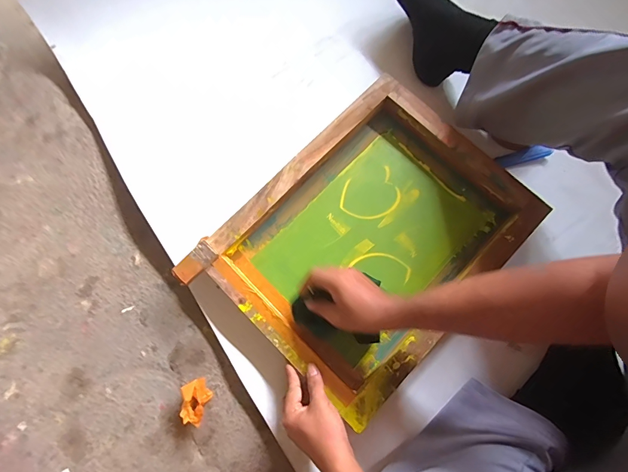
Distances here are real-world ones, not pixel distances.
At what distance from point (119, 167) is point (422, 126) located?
55.1 centimetres

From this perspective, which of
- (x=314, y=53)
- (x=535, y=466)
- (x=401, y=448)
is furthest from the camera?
(x=314, y=53)

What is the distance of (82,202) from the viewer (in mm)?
672

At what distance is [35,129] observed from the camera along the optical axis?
0.705 m

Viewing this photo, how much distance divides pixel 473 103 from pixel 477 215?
18.6 centimetres

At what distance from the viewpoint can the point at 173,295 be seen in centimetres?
62.9

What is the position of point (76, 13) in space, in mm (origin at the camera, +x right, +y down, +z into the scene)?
(-461, -432, 706)

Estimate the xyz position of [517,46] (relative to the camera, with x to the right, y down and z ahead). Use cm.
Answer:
(29.3, -27.3, 52.2)

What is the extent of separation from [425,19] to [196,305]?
0.635 meters

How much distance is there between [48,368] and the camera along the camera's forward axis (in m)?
0.598

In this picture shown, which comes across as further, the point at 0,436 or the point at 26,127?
the point at 26,127

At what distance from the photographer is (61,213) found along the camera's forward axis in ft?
2.185

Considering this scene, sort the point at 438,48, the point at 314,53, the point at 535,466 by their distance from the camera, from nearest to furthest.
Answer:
the point at 535,466 < the point at 438,48 < the point at 314,53

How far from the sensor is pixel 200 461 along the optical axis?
56.6 cm

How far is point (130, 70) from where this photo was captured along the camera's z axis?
751mm

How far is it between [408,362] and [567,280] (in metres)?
0.254

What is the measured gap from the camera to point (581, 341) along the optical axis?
394 millimetres

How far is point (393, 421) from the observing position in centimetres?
55.7

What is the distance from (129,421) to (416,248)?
1.798ft

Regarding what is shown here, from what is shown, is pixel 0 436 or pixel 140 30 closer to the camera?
pixel 0 436

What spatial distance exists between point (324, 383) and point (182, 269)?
0.279 metres

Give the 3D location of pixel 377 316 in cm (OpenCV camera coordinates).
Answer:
(8.4, 10.6, 47.9)
